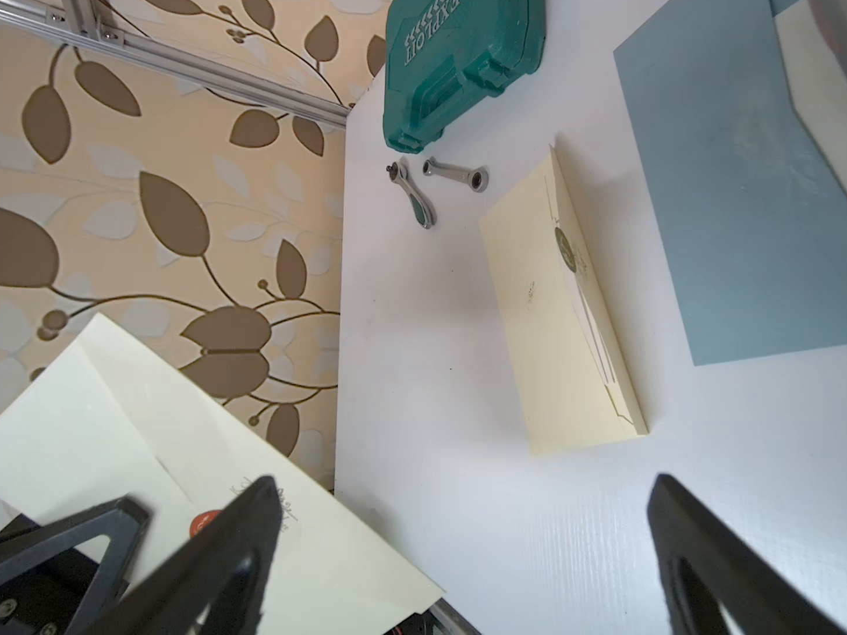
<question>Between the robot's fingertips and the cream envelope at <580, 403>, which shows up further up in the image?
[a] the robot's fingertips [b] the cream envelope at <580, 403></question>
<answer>b</answer>
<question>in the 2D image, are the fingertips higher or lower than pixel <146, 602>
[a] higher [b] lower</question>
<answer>a</answer>
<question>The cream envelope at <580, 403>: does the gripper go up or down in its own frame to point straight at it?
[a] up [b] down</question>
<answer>b</answer>
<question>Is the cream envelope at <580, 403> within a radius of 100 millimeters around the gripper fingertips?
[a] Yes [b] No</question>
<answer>b</answer>
